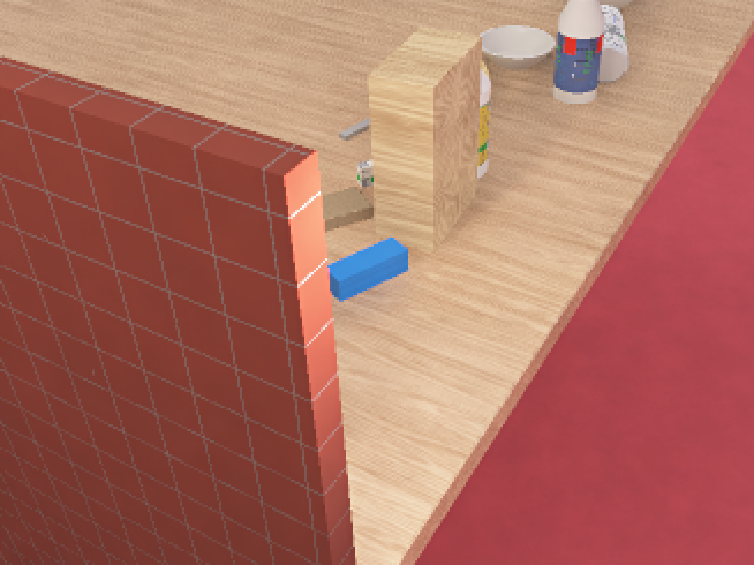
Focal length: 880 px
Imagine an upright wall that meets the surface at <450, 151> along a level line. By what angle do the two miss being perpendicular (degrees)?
90 degrees
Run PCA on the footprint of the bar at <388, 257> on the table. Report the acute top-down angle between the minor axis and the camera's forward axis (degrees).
34 degrees
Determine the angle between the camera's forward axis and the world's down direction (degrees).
51 degrees
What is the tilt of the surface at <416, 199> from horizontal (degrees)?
90 degrees
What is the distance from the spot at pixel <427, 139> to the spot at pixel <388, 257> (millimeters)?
112 mm
